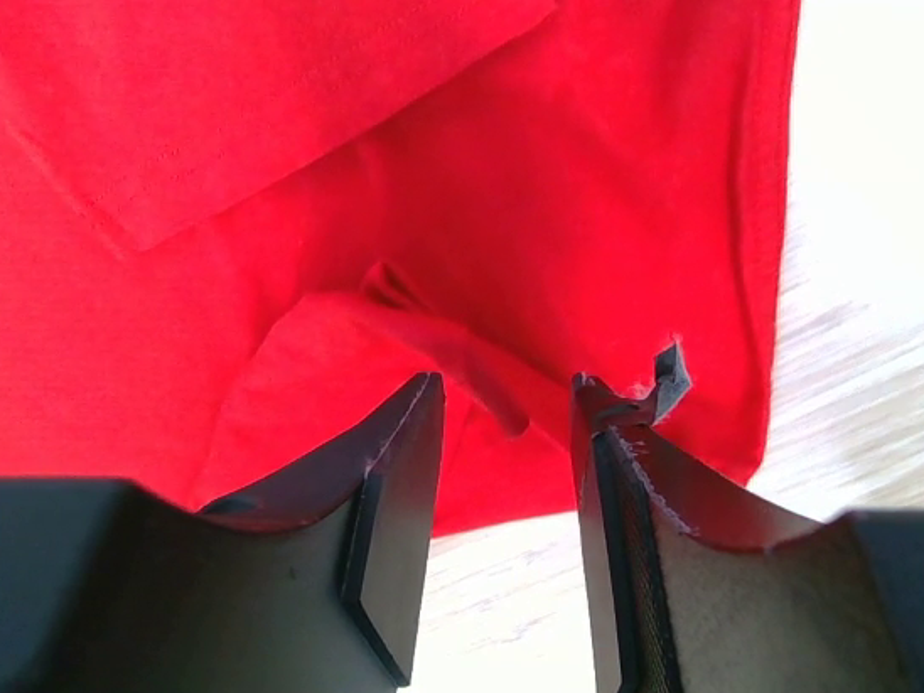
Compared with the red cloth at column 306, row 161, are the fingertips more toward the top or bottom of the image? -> bottom
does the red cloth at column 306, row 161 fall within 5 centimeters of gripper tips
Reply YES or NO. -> NO
